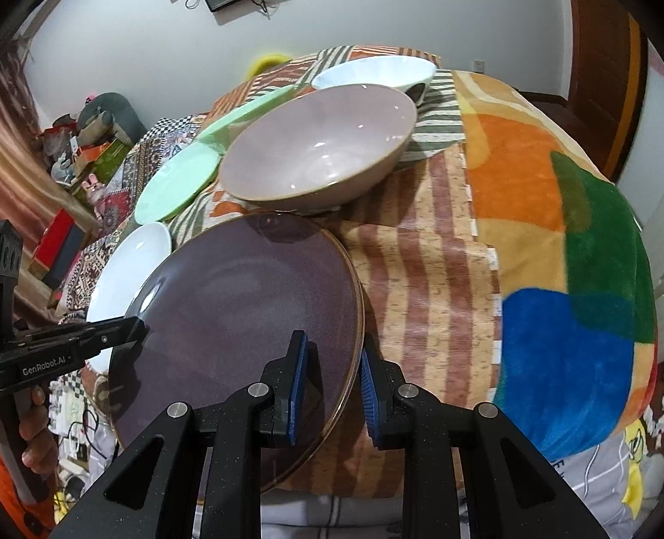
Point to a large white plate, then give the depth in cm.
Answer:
[131,266], 27.4 cm

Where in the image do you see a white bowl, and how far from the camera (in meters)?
[375, 73], 0.284 meters

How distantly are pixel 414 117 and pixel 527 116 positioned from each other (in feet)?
0.608

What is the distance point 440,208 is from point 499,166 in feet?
0.239

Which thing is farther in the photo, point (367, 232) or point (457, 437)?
point (367, 232)

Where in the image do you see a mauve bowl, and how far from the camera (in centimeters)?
(319, 142), 23.0 centimeters

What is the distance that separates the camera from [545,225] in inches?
5.45

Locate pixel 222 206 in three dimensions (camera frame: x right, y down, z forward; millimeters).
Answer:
(-97, -57, 219)

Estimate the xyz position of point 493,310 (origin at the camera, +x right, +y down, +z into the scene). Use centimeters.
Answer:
(8.3, 2.0, 11.6)

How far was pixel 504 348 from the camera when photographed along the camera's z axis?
0.398 ft

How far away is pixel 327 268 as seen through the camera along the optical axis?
5.68 inches

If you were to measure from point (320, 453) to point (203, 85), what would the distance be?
1.728 meters

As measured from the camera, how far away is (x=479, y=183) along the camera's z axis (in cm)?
16.1

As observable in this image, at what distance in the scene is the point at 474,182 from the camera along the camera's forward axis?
0.163m

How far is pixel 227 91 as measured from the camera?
1210mm

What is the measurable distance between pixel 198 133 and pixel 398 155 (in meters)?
0.696

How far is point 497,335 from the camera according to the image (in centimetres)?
11.1

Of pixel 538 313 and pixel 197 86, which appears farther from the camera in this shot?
pixel 197 86

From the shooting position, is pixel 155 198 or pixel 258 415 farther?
pixel 155 198

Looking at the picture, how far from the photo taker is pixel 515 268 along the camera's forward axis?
0.456 ft

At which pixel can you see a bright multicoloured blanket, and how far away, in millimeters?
(551, 249), 134 millimeters

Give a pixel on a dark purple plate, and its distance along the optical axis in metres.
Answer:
[251, 314], 0.156 metres

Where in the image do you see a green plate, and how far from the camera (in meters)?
(178, 185), 0.348 meters
